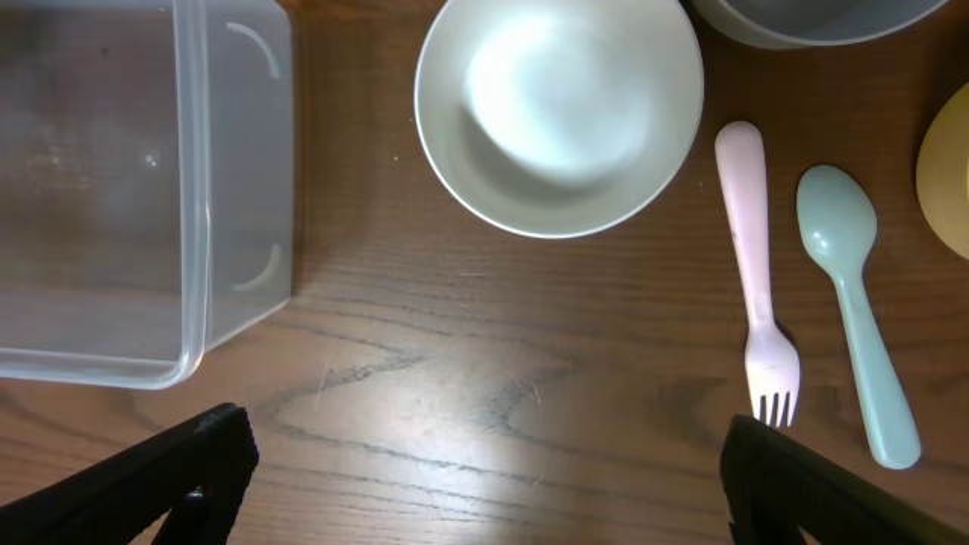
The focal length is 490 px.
[request] Does the pale green spoon at (836,212) have to shift right or left so it's in the horizontal middle of the photo?
[reply] Left
[request] After the gripper moves 30cm in its pointing direction, are the fingertips short of the point level with the white bowl at (560,84)?
[reply] Nope
[request] hey, in this photo is the white bowl at (560,84) on the left or right side of the pink fork at (772,362)?
[reply] Left
[request] Which way in the image should the gripper move, vertically, to close in on the white bowl at (560,84)? Reply with up or down.
[reply] Up
[request] When the white bowl at (560,84) is moved to the pale green spoon at (836,212), is the motion up or down in the image?
[reply] Down
[request] To be placed on the pale green spoon at (836,212), does the pink fork at (772,362) have to go down or up in the frame?
[reply] Up
